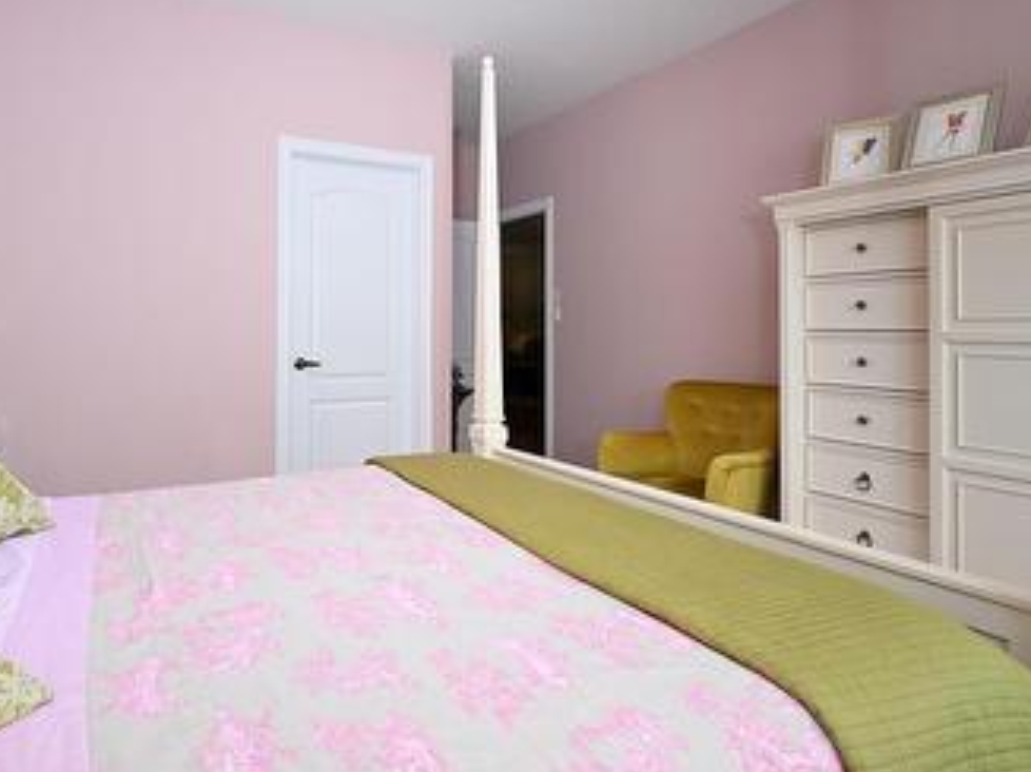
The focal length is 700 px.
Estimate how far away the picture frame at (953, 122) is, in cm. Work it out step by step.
Edges: (907, 135), (998, 117)
True size ≈ 31.3 cm
Apparent size = √((998 - 907)² + (135 - 117)²) = 93 px
Depth = focal length × true size / apparent size = 700 × 31.3 / 93 = 235.6 cm
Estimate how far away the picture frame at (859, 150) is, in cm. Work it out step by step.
Edges: (824, 148), (896, 148)
True size ≈ 27.2 cm
Apparent size = 896 - 824 = 72 px
Depth = focal length × true size / apparent size = 700 × 27.2 / 72 = 264.4 cm
